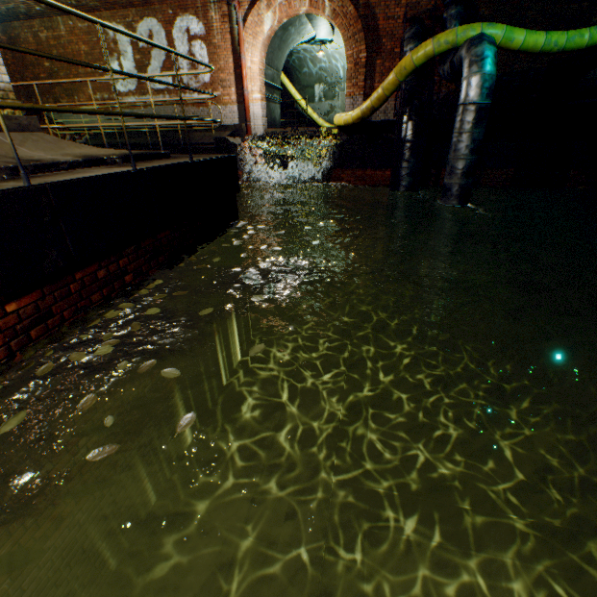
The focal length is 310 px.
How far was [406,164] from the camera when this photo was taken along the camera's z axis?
336 inches

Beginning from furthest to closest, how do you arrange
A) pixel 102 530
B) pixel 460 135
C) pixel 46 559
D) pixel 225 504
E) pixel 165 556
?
pixel 460 135 → pixel 225 504 → pixel 165 556 → pixel 102 530 → pixel 46 559

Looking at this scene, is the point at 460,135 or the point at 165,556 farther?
the point at 460,135

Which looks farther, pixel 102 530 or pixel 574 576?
pixel 574 576

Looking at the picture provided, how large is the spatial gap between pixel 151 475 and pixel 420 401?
580 centimetres

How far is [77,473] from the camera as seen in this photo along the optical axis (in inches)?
123

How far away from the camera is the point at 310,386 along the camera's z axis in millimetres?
7335

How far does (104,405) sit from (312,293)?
8.28 m

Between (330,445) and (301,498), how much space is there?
1.14 metres

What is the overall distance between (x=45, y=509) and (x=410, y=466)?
17.8 feet

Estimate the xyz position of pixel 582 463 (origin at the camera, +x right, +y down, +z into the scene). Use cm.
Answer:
(528, 307, 572)

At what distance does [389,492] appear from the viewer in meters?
5.33

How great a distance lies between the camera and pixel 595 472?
18.2ft

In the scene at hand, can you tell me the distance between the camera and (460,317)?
981cm

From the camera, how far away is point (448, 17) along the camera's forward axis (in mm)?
8554

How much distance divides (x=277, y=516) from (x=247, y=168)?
975cm

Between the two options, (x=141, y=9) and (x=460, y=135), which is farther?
(x=141, y=9)

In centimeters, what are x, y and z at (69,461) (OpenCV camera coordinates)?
(-222, 158, 302)

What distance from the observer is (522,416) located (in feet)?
22.4

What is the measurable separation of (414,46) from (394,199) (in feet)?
14.6

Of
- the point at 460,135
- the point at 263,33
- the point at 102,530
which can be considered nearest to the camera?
the point at 102,530

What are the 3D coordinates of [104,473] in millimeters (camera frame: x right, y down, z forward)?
(-2156, 1942, 3458)

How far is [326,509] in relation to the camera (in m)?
5.02
